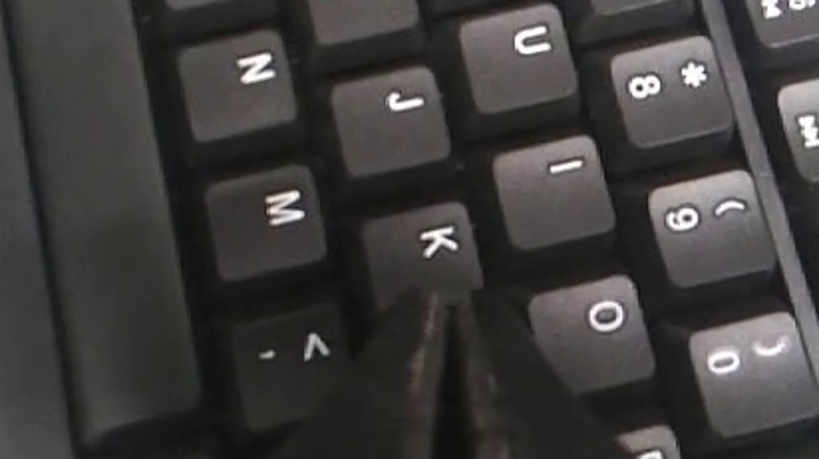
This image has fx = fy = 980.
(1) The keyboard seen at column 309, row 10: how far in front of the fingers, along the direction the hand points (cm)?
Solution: About 3.1 cm.
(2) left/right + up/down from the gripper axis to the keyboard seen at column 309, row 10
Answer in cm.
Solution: Go 1.9 cm to the left and 4.3 cm up.
